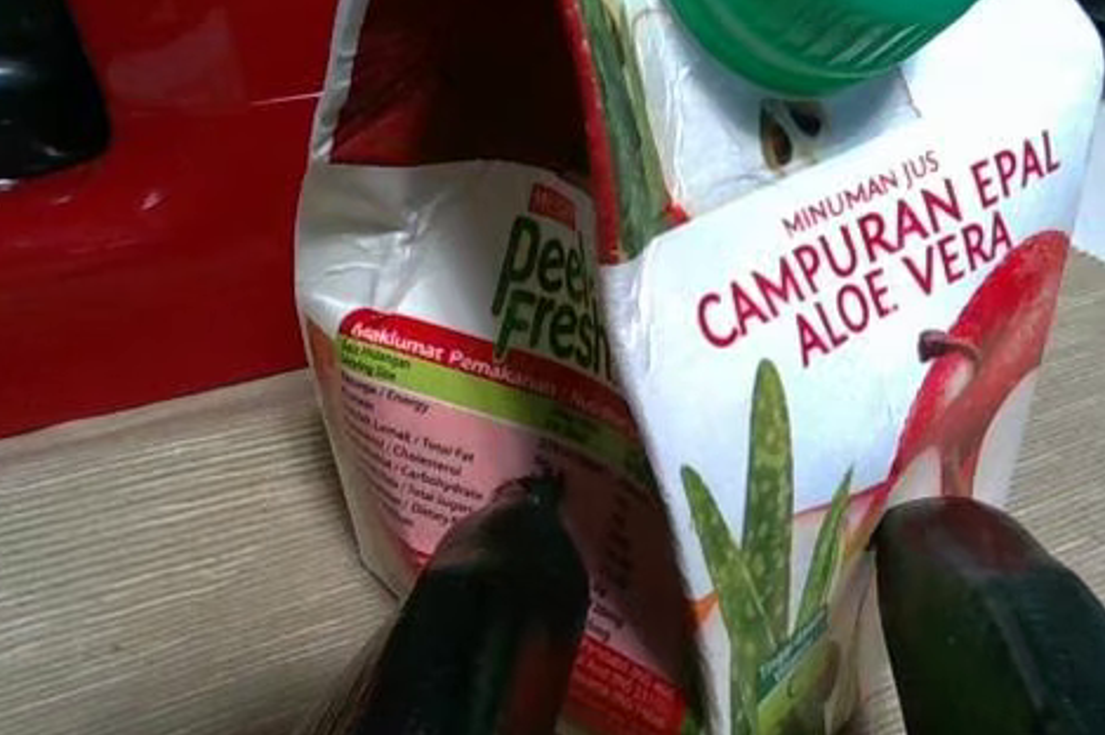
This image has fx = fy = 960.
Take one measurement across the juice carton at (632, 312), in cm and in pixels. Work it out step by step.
True span ≈ 9.4 cm
Edge pixels: (296, 249), (1030, 387)
Span in pixels = √((1030 − 296)² + (387 − 249)²) = 747 px
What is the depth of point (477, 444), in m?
0.110
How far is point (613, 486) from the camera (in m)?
0.102
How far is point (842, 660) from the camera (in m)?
0.108
